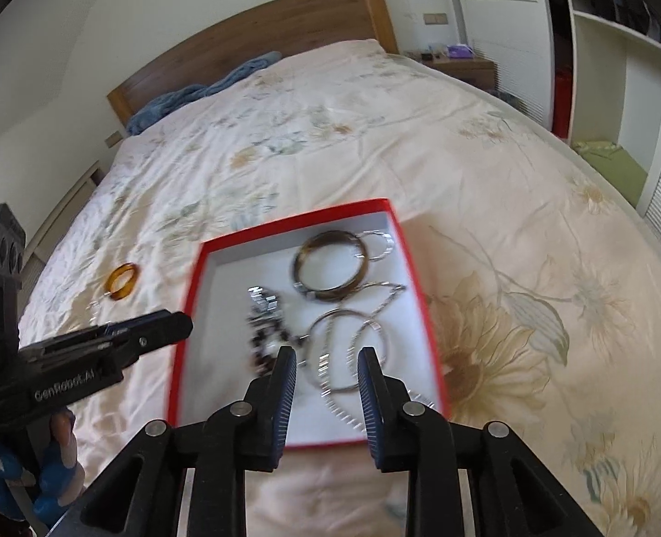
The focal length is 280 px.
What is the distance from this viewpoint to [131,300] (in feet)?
1.152

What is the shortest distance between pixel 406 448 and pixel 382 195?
28.0 centimetres

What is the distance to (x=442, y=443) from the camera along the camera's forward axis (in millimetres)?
59

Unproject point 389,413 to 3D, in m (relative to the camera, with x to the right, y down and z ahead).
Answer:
(0.018, 0.043, 0.076)

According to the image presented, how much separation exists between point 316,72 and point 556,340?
121.6cm

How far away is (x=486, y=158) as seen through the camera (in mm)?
294

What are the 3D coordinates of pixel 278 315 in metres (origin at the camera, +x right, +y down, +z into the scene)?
(-0.046, 0.042, 0.250)

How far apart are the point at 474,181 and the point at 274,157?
335 mm

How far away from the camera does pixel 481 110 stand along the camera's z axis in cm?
40.1

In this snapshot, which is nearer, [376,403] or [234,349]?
[376,403]

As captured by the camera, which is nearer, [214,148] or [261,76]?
[214,148]

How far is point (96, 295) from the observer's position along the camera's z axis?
385mm

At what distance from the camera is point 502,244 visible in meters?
0.221

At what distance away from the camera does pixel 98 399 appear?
0.237m

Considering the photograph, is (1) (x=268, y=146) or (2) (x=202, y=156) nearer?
(1) (x=268, y=146)

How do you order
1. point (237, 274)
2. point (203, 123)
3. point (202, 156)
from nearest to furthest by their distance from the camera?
point (237, 274)
point (202, 156)
point (203, 123)

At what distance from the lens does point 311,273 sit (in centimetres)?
27.3

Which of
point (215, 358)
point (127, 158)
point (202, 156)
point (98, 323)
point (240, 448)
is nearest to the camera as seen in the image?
point (240, 448)

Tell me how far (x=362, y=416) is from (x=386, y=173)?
0.271 meters

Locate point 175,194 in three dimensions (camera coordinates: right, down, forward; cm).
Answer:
(-32.8, -16.1, 52.3)

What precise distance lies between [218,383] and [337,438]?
11.7 centimetres

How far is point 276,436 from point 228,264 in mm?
269

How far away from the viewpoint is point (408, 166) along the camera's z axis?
32.5 centimetres
